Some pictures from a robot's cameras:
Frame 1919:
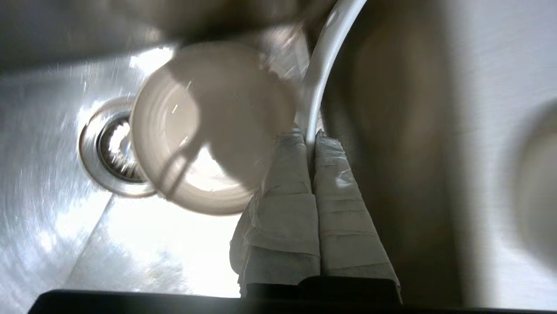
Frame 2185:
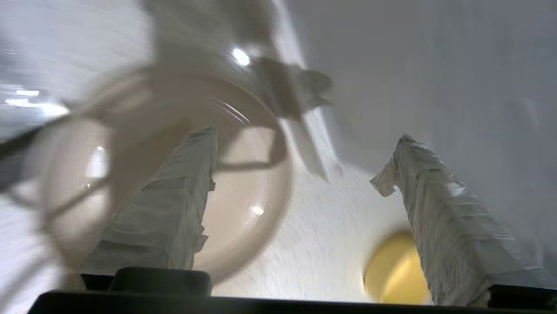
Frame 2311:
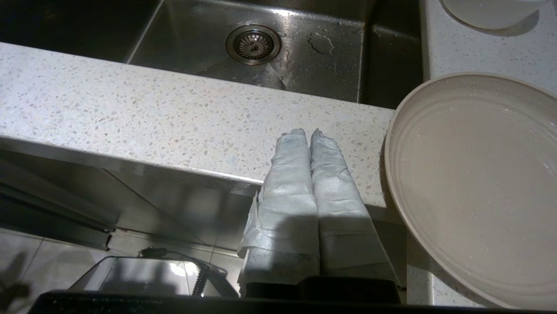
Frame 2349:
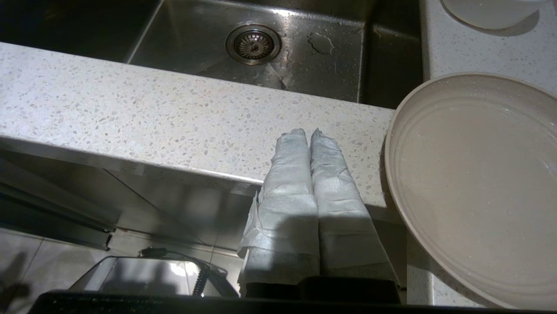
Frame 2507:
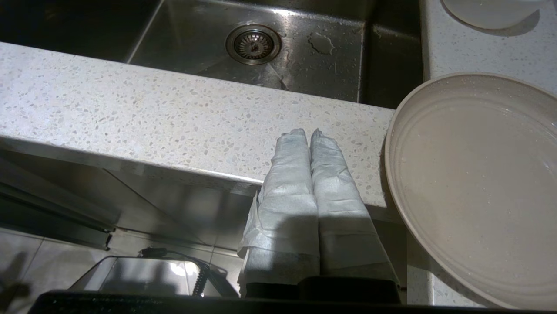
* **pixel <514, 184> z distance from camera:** 24.3 cm.
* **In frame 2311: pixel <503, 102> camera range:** 26.8 cm.
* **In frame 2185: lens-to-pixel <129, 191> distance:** 24.1 cm.
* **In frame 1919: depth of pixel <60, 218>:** 33.4 cm.
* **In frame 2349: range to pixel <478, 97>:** 27.1 cm.
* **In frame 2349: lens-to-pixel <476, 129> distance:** 26.6 cm.
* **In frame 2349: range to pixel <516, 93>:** 26.3 cm.
